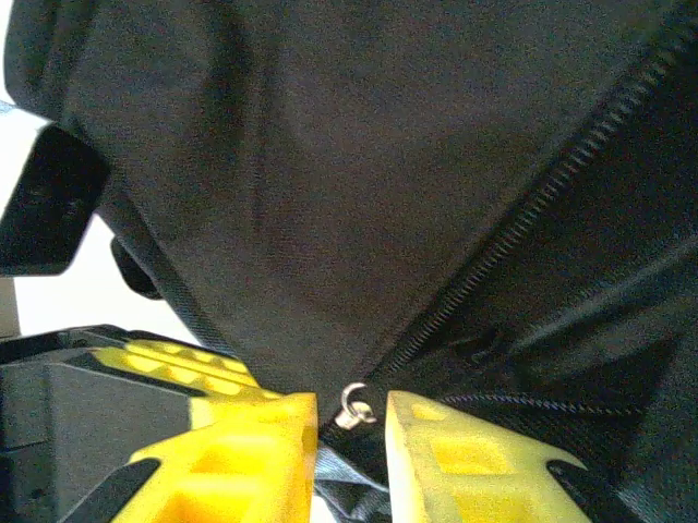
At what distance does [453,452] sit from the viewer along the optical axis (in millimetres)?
71

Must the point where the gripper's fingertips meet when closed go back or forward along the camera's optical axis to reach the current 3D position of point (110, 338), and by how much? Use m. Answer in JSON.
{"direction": "forward", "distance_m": 0.045}

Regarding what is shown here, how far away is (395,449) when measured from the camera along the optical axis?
8.0 centimetres

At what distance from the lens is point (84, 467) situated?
0.330 ft

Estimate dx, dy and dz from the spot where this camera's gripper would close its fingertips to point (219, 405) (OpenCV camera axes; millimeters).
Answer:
(-32, 1, 9)

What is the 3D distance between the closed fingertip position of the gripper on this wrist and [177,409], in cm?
4.2

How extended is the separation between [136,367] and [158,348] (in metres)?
0.021

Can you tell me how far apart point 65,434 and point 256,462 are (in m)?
0.059

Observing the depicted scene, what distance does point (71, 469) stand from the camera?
0.100 metres

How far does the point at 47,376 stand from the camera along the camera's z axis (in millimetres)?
102

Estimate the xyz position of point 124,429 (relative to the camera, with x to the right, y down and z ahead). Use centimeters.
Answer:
(-5.3, 4.1, 10.2)

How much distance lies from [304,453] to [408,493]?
0.019 m

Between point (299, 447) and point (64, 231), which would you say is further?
point (64, 231)

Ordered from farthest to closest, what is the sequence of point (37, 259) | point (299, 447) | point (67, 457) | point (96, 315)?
point (96, 315)
point (37, 259)
point (67, 457)
point (299, 447)

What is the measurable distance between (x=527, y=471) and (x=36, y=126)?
0.142 m

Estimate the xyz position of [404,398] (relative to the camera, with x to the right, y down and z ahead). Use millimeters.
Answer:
(12, 28, 86)

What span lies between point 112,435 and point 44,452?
1.6 centimetres

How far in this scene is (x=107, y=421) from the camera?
0.102m

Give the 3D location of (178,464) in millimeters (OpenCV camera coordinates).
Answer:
(-25, 30, 62)

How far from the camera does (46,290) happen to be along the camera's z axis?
292mm

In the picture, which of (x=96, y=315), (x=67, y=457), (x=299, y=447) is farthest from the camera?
(x=96, y=315)

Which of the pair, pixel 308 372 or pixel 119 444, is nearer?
pixel 119 444

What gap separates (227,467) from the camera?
7.3cm

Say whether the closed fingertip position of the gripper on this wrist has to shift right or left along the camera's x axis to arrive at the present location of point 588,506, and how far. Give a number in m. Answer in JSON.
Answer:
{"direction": "right", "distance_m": 0.029}

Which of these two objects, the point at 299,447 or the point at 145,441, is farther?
the point at 145,441

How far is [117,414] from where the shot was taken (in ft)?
0.334
